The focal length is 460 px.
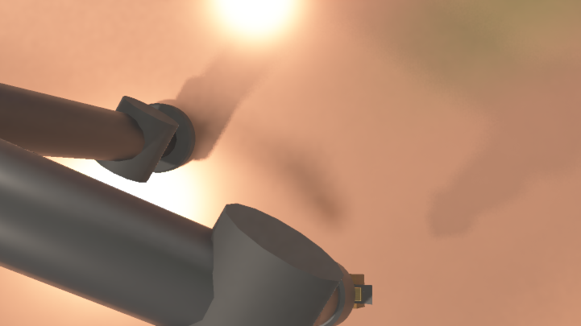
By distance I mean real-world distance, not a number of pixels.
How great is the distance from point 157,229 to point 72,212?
0.054m

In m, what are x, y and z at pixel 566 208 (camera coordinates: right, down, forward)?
(0.499, 0.082, 0.854)

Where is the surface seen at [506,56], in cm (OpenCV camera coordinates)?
(38.9, -19.2, 84.0)

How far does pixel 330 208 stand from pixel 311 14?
0.369m

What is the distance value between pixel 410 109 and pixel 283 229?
0.560 metres

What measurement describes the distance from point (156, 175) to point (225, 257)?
2.074 ft

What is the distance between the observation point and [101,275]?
28.9cm

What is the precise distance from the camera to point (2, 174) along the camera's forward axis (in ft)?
0.920

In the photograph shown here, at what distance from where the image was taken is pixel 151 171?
756 mm

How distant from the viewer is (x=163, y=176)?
894 mm

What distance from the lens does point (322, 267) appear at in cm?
32.7

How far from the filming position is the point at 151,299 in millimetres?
296

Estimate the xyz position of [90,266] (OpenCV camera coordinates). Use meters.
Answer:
(-0.126, 0.066, 0.287)

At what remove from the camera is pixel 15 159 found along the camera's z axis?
291 millimetres

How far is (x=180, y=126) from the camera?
849 mm

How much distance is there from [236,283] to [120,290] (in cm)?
7.5

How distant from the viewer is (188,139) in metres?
0.850
